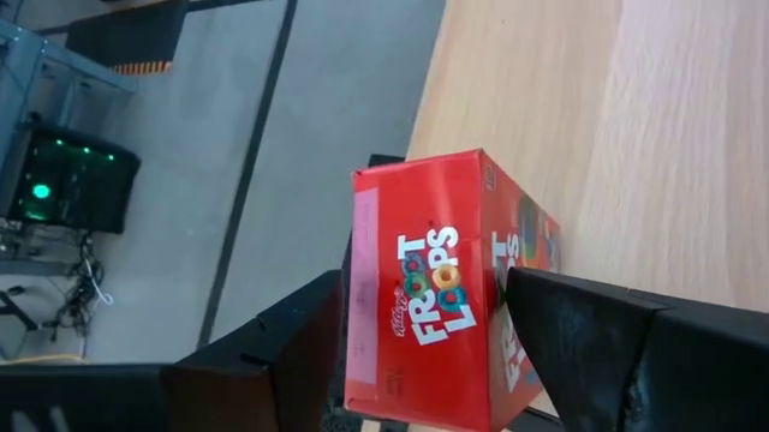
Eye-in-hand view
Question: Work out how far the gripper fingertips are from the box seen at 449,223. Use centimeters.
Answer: Around 2.0 centimeters, I'd say.

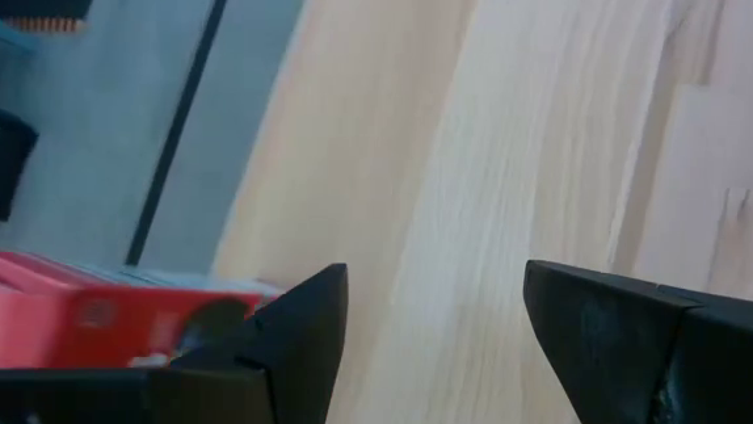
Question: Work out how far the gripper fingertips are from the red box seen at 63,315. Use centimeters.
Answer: Around 9.2 centimeters, I'd say.

